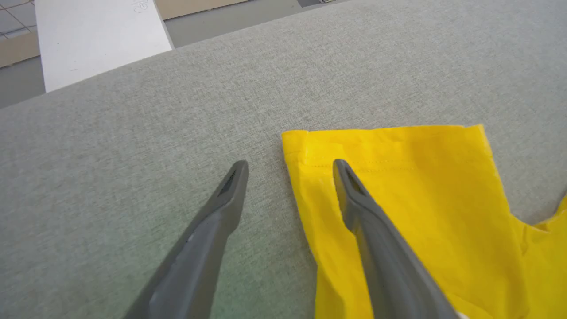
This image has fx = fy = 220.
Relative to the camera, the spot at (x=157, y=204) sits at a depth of 9.9 cm.
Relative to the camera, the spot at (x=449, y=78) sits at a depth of 14.4 cm.
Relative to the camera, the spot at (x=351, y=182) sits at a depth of 9.0 cm.
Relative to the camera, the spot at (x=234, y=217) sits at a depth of 8.3 cm.
